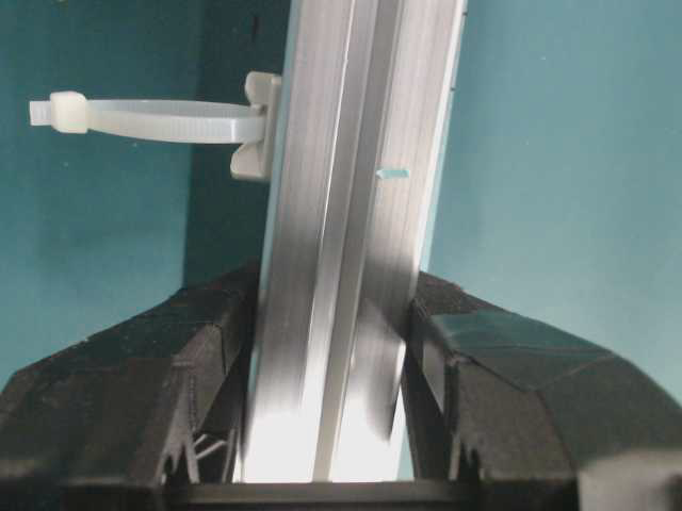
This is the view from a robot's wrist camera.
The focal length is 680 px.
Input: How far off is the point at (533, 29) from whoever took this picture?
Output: 16.5cm
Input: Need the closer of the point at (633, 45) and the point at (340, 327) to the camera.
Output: the point at (340, 327)
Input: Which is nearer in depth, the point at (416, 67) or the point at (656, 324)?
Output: the point at (416, 67)
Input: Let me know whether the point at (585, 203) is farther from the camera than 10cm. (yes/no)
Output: yes
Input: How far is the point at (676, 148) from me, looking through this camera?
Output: 17.3cm
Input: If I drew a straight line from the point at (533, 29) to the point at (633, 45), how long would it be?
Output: 2.5cm
